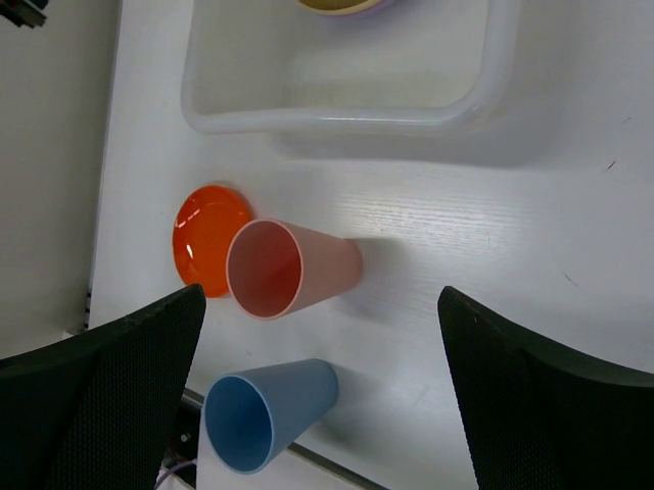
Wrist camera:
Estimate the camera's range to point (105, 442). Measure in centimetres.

I'd say 8.6cm.

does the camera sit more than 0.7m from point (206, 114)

No

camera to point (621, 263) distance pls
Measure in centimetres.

31.3cm, roughly.

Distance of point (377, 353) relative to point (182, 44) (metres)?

They're about 0.532m apart.

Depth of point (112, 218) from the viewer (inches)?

Maybe 27.2in.

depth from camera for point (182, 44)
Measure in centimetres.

60.2cm.

